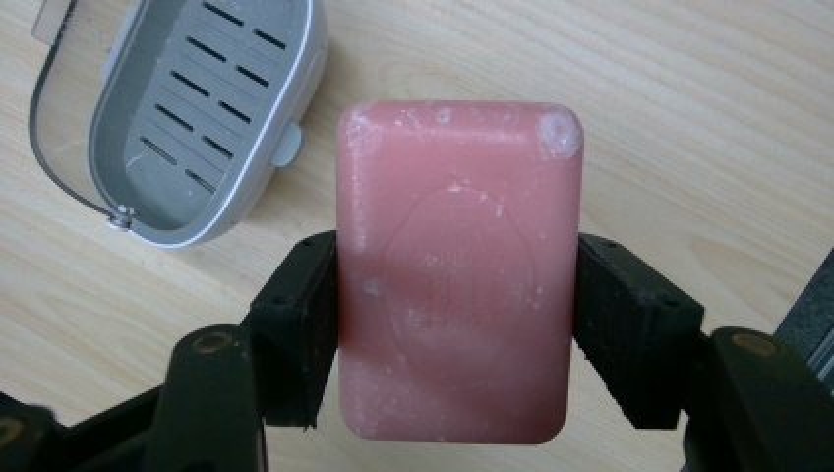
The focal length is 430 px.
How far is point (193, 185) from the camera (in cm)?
18.3
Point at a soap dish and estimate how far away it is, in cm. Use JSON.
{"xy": [201, 109], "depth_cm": 18.3}
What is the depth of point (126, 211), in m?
0.176
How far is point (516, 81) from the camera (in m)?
0.202
